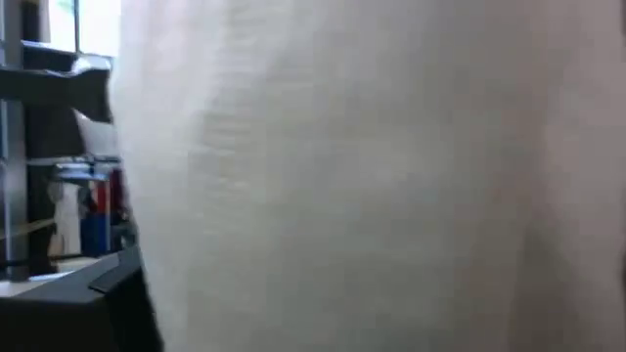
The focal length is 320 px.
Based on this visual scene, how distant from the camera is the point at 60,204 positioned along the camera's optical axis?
3715 millimetres

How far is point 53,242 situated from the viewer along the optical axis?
12.073ft

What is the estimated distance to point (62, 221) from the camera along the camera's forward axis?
3.72 metres

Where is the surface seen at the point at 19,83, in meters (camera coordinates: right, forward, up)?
(-0.360, 0.388, 0.115)

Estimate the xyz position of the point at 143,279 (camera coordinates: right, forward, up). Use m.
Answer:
(-0.036, 0.067, -0.022)

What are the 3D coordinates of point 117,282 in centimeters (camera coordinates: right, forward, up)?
(-3.8, 6.1, -2.0)

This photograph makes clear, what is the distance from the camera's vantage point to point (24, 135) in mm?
3640

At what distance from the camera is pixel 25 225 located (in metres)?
3.59

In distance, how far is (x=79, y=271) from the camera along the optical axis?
6.4 centimetres

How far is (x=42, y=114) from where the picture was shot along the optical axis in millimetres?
3703

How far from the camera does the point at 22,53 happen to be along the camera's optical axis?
3737 mm

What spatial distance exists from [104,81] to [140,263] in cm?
41.2

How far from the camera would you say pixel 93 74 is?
389 millimetres

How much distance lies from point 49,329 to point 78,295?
1.1cm
